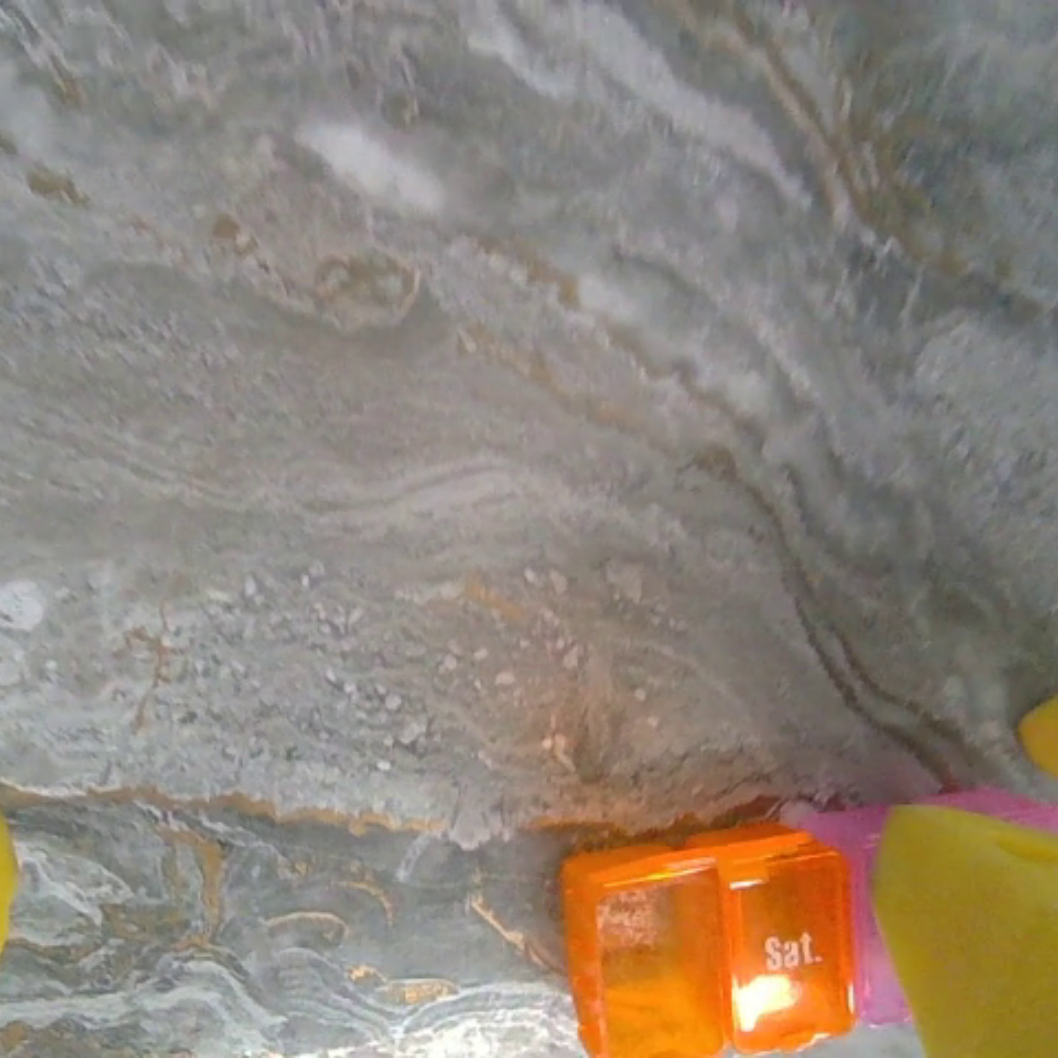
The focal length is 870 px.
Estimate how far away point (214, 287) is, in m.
0.175
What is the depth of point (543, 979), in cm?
18.9
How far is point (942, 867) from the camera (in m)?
0.081
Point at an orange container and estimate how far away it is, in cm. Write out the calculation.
Position in the image: (706, 946)
Endpoints: (569, 961), (847, 928)
Apparent span = sqrt((847 - 569)**2 + (961 - 928)**2) = 280 px
Physical span ~ 5.8 cm
Depth = focal length * physical span / apparent span = 870 * 5.8 / 280 = 18.0 cm
